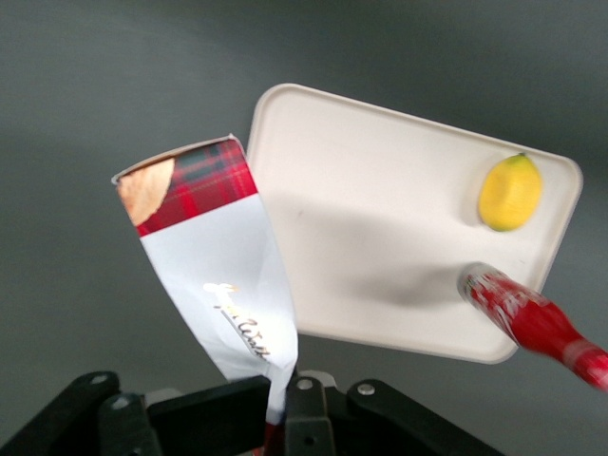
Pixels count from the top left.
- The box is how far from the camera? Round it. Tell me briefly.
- 12cm, roughly.
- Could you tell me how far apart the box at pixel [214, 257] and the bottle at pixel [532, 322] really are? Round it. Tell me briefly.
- I'd say 29cm.
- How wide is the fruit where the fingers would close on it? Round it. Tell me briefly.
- 6cm wide.
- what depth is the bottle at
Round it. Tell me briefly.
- Its depth is about 30cm.
